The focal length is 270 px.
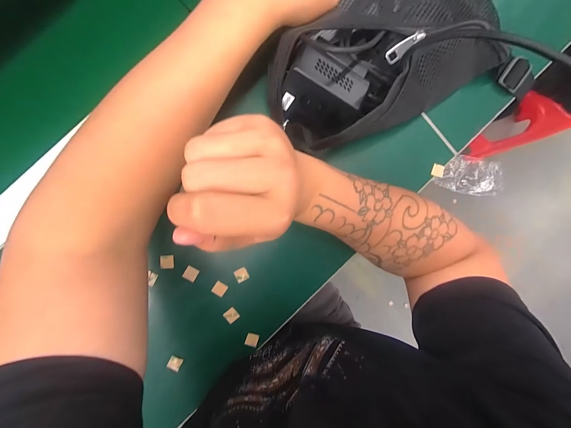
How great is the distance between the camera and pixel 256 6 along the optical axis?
0.204m

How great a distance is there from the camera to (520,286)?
57.38 inches

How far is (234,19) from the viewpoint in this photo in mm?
200

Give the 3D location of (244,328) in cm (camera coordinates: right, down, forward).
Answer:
(-5.7, 16.0, 37.1)

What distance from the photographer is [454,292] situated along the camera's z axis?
0.250 m

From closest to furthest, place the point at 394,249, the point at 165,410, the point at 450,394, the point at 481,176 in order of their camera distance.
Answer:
the point at 450,394
the point at 394,249
the point at 165,410
the point at 481,176

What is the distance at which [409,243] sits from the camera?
10.68 inches

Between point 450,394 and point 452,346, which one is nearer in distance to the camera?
point 450,394

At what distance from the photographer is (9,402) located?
15.3 cm

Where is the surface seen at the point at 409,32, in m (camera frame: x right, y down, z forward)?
(0.115, -0.170, 0.249)

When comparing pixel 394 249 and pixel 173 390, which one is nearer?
pixel 394 249

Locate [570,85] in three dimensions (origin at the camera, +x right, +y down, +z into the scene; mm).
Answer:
(702, -317, 657)

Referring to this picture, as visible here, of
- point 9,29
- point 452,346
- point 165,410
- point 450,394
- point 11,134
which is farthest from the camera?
point 9,29

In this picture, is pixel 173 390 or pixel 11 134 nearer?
pixel 173 390

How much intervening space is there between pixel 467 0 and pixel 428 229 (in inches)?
10.21

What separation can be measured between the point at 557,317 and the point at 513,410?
1871 mm

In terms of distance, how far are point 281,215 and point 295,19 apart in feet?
0.610

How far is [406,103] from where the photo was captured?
0.940 feet

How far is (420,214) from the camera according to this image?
0.889 ft

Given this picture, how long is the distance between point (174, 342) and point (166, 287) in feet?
0.234

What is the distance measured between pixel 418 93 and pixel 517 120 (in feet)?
4.104

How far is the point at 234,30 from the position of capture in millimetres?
202

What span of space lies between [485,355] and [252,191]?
210 millimetres
